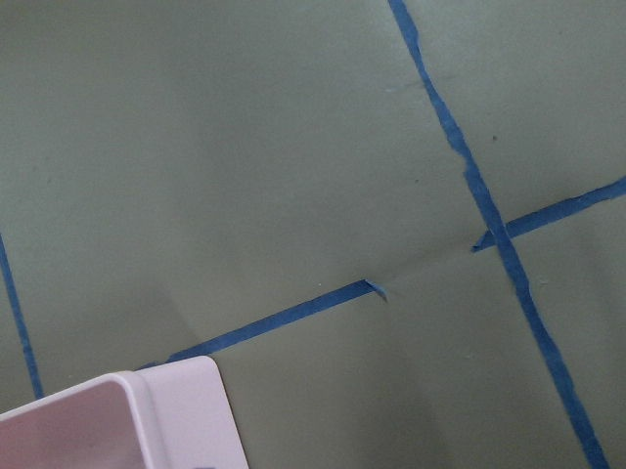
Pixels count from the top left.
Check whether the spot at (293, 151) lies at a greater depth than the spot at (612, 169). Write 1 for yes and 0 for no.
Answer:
1
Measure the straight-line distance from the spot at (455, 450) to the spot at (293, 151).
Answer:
Roughly 0.229 m
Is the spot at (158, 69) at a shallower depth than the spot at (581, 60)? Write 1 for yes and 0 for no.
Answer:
0
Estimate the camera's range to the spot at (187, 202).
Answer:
Roughly 0.357 m
